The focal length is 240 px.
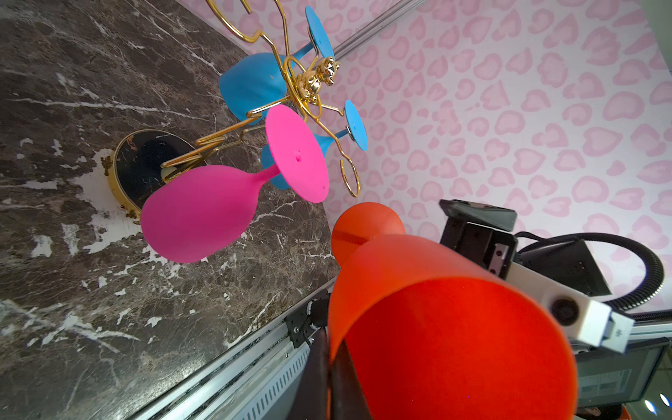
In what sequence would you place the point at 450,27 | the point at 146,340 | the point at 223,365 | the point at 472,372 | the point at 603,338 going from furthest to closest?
the point at 450,27 → the point at 223,365 → the point at 146,340 → the point at 603,338 → the point at 472,372

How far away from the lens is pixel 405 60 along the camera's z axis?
80.2cm

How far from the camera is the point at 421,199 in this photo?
804 mm

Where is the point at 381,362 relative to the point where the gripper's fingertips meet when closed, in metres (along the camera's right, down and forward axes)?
(0.028, 0.027, 0.031)

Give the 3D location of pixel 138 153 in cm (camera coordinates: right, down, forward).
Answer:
(-28.7, -8.0, 35.6)

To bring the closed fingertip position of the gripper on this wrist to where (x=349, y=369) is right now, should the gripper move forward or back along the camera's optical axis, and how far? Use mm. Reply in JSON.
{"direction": "back", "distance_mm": 23}

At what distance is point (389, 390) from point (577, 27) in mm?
953

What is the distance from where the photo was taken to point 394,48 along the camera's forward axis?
2.673ft

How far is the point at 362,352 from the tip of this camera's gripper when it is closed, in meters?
0.04

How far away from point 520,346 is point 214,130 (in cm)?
58.5

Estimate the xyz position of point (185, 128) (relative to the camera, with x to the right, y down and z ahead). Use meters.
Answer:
(-0.280, -0.149, 0.461)

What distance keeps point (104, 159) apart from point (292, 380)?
510 mm

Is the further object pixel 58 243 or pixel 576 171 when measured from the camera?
pixel 576 171

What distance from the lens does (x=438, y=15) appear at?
0.75 metres

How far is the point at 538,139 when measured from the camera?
661 mm

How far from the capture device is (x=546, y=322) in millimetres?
76

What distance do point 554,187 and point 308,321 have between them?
29.62 inches

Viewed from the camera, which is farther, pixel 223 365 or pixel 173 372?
pixel 223 365

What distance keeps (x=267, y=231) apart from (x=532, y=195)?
0.75 meters

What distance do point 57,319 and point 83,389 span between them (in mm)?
78

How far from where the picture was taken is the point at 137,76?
408 millimetres

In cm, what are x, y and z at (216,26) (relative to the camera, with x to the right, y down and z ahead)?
(-30.7, -47.0, 64.5)

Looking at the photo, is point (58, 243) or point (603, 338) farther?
point (58, 243)

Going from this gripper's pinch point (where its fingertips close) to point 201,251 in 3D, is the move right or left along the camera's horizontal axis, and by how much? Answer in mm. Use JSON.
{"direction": "left", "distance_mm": 125}

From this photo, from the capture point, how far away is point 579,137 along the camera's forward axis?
0.62 m

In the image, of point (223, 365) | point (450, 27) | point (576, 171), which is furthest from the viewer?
point (450, 27)

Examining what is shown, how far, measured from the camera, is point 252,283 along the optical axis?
1.617 ft
